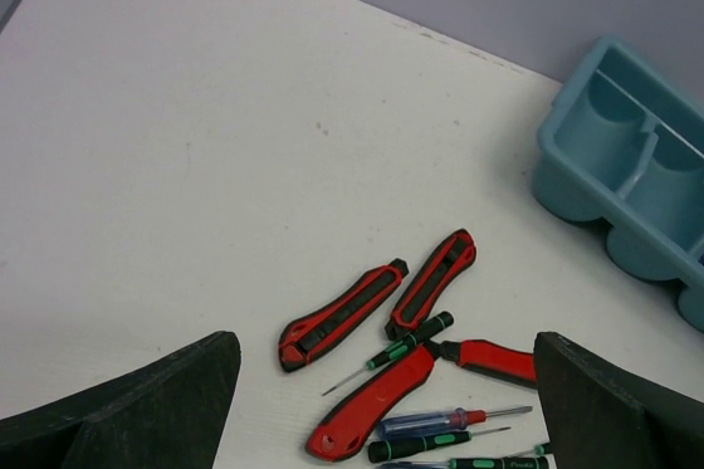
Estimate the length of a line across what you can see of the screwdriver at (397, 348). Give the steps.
Physical size ≈ 14.3 cm
Edge pixels: (324, 395), (450, 315)
Size in the image = √((450 − 324)² + (395 − 315)²) = 149 px
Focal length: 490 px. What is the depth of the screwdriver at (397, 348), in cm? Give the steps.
Distance from the camera = focal length × physical size ÷ size in the image = 490 × 14.3 ÷ 149 = 47.0 cm
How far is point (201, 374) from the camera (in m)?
0.12
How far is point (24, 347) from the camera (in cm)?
35.2
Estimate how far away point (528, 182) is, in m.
0.63
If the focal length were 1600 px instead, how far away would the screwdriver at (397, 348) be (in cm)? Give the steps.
Distance from the camera = focal length × physical size ÷ size in the image = 1600 × 14.3 ÷ 149 = 153.6 cm
